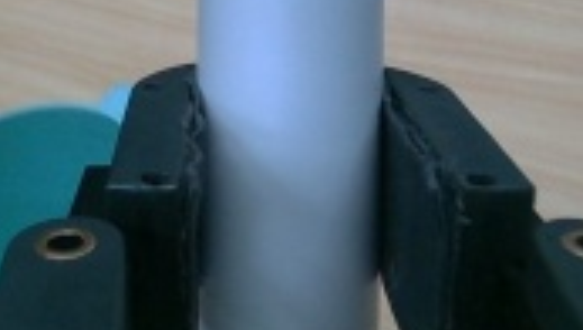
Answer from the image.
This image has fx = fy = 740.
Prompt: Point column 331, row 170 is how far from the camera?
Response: Depth: 92 mm.

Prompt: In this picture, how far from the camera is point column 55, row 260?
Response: It's about 67 mm away.

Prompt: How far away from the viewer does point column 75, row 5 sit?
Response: Around 449 mm.

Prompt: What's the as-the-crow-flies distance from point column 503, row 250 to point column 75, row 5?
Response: Straight line: 419 mm.

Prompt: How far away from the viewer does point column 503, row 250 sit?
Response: Its depth is about 77 mm.

